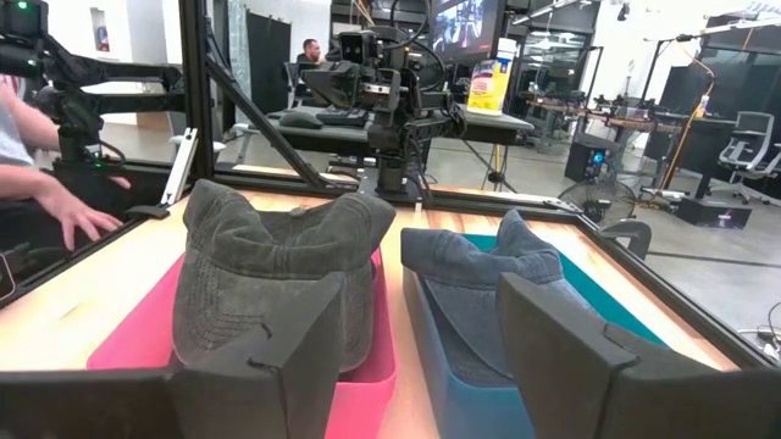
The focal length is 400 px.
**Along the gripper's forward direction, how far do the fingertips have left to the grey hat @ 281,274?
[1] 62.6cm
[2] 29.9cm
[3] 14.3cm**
3

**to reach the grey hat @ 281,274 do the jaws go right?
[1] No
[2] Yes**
1

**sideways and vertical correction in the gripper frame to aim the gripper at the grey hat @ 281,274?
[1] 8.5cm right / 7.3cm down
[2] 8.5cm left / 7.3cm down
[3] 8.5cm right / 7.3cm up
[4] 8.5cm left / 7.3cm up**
2

